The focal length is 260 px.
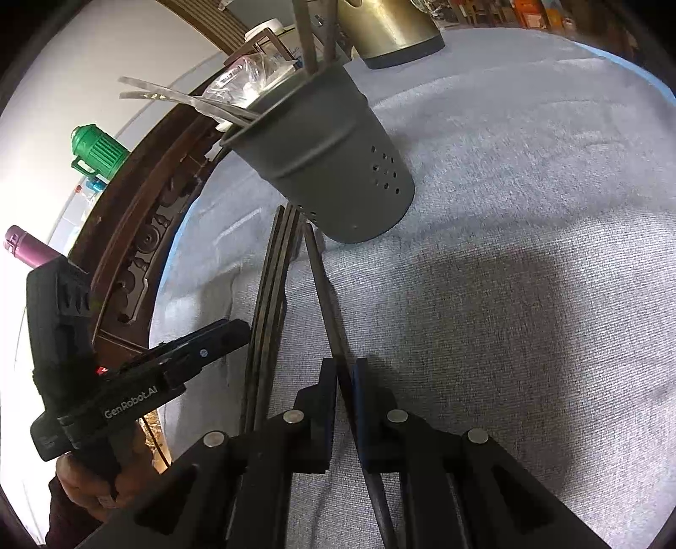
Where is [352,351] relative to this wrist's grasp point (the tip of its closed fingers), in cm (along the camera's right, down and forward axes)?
(0.5, -0.8, 0.6)

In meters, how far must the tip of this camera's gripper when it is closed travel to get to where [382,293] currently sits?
0.04

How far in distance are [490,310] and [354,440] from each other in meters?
0.09

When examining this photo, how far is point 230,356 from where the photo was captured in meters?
0.19

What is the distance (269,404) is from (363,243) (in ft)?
0.39

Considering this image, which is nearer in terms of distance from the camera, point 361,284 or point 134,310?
point 361,284

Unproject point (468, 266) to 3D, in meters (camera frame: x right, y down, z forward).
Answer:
(0.063, -0.015, 0.118)

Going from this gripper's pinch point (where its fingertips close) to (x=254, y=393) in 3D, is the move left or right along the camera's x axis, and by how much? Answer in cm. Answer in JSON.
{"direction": "left", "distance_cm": 5.9}

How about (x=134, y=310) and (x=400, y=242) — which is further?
(x=134, y=310)

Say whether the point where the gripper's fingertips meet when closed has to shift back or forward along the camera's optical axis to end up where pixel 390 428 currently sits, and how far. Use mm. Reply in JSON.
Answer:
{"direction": "back", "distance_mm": 52}

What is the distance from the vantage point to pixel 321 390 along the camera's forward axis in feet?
0.33

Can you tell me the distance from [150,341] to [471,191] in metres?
0.44

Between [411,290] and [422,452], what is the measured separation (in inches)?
3.30

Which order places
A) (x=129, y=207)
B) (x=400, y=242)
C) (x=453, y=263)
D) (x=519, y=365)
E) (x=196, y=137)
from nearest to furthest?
1. (x=519, y=365)
2. (x=453, y=263)
3. (x=400, y=242)
4. (x=129, y=207)
5. (x=196, y=137)

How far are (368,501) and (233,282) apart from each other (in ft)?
0.69

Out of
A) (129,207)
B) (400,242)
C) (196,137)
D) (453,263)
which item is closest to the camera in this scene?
(453,263)

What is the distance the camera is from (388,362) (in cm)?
12.2

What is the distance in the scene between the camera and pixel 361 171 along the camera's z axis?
12.2 centimetres

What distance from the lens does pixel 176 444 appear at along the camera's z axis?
19.4cm

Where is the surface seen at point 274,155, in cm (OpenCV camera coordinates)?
(-3.1, -6.5, 10.4)

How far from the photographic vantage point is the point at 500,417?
8.4cm

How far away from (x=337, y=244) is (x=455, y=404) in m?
0.12

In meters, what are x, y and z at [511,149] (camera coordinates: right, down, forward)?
(0.114, -0.099, 0.126)

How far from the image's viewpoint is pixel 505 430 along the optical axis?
0.264 ft

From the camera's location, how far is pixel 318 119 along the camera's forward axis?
94mm

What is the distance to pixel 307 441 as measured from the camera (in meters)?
0.07
